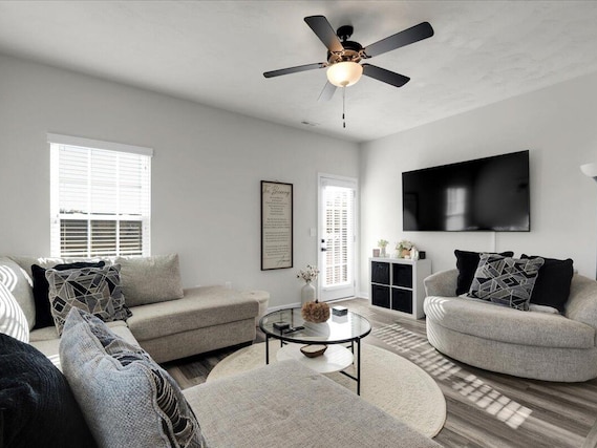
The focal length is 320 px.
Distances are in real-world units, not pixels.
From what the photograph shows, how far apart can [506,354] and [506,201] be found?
192 centimetres

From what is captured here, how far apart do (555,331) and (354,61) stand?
253 cm

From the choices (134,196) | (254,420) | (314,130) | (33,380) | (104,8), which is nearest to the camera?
(33,380)

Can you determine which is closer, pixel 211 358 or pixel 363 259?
pixel 211 358

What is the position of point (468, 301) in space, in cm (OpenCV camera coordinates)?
(162, 74, 313)

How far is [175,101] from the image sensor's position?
363cm

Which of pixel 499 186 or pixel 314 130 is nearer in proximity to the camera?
pixel 499 186

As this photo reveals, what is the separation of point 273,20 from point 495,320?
292 cm

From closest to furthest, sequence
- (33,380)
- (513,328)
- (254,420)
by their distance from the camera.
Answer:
(33,380) → (254,420) → (513,328)

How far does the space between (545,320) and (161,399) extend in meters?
2.93

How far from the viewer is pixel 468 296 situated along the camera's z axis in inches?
129

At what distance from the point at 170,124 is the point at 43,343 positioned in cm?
250

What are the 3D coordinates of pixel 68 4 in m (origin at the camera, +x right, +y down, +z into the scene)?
(-1.56, -1.49, 2.08)

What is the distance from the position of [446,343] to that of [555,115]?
2.71 m

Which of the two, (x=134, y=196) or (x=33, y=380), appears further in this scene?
(x=134, y=196)

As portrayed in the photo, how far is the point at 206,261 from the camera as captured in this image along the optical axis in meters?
3.82

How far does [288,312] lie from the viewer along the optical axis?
2.97 meters

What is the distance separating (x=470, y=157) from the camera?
167 inches

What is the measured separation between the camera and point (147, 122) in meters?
3.42

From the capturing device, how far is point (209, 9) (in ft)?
7.13

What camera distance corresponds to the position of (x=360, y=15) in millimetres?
2260

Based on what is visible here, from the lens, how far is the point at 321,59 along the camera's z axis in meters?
2.88

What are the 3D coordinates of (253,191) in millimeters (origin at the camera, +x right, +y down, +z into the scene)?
(-615, -439, 4261)
